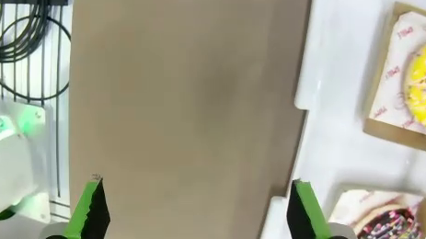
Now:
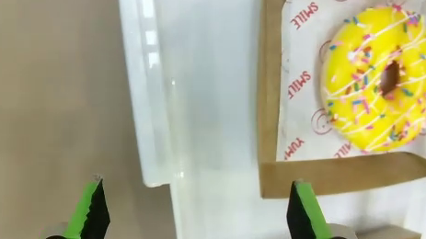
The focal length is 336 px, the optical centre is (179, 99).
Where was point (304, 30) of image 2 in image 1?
[402, 41]
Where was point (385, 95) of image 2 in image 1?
out of view
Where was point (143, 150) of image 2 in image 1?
[303, 84]
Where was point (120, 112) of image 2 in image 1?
[285, 59]
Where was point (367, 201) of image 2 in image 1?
[412, 166]
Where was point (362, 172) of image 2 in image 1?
[416, 140]
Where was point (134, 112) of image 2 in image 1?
[305, 59]
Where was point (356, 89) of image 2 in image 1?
out of view
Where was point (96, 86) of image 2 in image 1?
[275, 38]
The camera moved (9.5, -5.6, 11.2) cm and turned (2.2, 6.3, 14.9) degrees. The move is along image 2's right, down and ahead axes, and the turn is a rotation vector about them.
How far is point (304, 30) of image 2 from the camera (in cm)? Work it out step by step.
Match in image 1: (402, 41)
Lens distortion: too large to triangulate
Depth by eye ≈ 19.5 cm
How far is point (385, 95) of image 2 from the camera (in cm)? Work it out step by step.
Match in image 1: out of view, so can't triangulate
Depth by eye ≈ 17.7 cm
